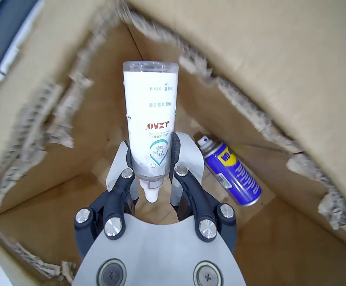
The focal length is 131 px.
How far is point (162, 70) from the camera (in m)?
0.081
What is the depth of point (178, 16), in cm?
6.5
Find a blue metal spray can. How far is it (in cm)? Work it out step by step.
Pixel: (230, 174)
Endpoints: (202, 136), (254, 203)
Size in the image = sqrt((254 - 202)^2 + (203 - 136)^2) = 85 px
True size: about 12.3 cm
Depth = focal length * true size / size in the image = 131 * 12.3 / 85 = 19.0 cm
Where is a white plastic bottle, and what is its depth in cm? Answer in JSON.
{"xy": [150, 108], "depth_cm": 9.0}
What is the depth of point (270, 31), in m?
0.060
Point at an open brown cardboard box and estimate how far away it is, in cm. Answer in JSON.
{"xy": [243, 54], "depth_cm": 6.3}
